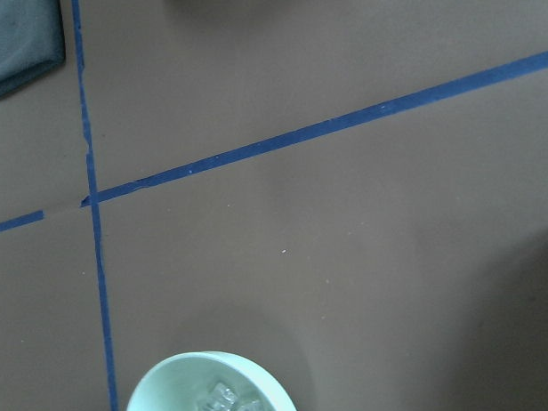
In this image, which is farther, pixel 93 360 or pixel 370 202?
pixel 93 360

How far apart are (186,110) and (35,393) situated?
0.32 metres

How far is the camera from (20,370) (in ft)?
1.41

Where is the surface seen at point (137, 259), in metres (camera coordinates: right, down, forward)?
(-0.122, 0.048, 0.370)

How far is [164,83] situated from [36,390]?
332 millimetres

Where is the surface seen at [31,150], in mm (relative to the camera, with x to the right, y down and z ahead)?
(-258, -58, 440)

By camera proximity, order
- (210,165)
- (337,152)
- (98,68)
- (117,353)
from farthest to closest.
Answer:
(98,68) → (117,353) → (210,165) → (337,152)

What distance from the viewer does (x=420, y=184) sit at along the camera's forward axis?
27.2 centimetres

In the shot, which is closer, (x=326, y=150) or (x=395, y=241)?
(x=395, y=241)

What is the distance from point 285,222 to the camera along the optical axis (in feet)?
1.02

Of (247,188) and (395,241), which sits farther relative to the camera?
(247,188)

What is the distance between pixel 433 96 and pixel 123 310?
31.1cm

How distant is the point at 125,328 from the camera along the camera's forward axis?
37.1cm

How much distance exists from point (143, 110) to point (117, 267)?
0.14 metres

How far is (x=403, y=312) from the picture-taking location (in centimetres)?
27.2

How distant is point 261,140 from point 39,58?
27.2cm

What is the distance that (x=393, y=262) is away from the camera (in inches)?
10.89

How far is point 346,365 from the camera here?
0.29m

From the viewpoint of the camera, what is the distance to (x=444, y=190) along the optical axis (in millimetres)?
266

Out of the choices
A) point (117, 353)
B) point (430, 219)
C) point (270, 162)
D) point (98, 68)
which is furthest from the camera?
point (98, 68)

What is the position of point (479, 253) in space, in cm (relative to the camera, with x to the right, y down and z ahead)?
(12.8, 3.0, 25.5)

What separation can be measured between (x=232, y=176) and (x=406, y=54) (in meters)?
0.16

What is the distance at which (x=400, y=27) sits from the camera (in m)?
0.28
